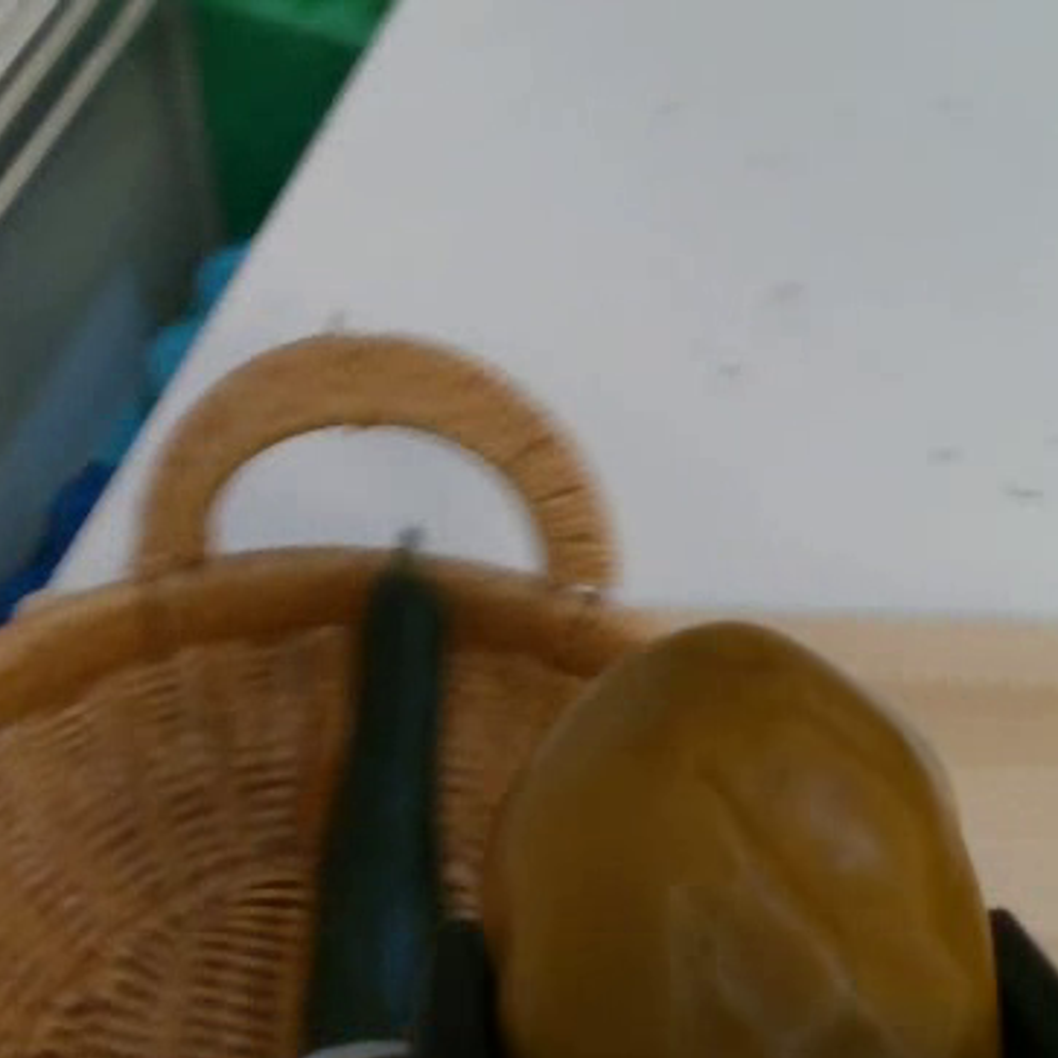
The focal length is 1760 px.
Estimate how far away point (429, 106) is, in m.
0.621
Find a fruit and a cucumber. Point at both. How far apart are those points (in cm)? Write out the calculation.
Fruit: pixel (756, 951), depth ≈ 14.5 cm
Cucumber: pixel (386, 817), depth ≈ 36.5 cm
Difference in the image plane ≈ 3.1 cm
Depth difference = 36.5 − 14.5 = 22.0 cm
Straight-line distance = √(difference in the image plane² + depth difference²) = √(3.1² + 22.0²) = 22.2 cm
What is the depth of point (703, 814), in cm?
15.1
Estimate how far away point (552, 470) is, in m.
0.380
